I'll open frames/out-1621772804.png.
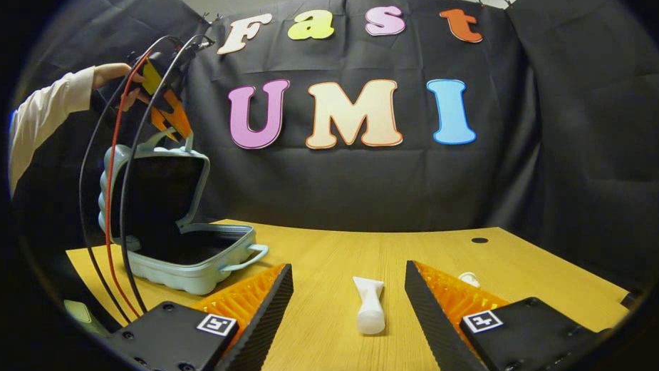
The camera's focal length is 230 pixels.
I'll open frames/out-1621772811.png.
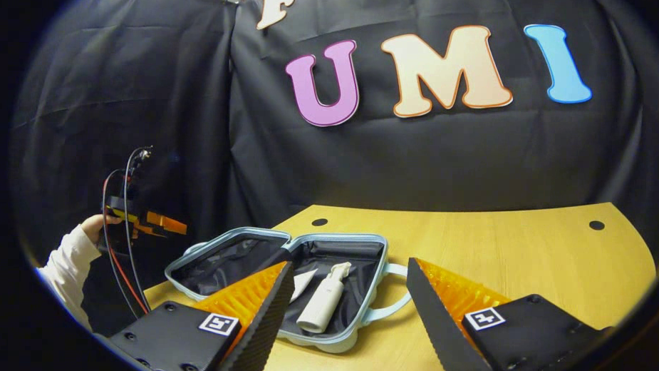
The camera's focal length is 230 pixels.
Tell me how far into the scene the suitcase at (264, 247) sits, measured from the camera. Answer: 57.7 centimeters
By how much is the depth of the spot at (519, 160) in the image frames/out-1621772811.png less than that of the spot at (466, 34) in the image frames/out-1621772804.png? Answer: 23.6 centimeters
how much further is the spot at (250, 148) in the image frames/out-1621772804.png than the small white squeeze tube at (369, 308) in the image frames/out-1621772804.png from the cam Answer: 68.4 centimeters
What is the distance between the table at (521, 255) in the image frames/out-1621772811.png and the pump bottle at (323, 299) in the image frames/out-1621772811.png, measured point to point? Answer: 48.6 centimeters
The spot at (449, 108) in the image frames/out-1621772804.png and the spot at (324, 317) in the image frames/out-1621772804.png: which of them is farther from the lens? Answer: The spot at (449, 108) in the image frames/out-1621772804.png
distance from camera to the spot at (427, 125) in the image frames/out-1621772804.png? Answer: 82.3 centimeters
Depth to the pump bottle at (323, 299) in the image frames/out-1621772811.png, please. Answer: 35.0 centimeters
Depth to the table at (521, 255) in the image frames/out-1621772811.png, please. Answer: 38.8 centimeters
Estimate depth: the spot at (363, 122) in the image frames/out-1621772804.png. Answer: 88.2 centimeters
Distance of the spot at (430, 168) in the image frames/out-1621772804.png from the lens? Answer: 82.2 centimeters
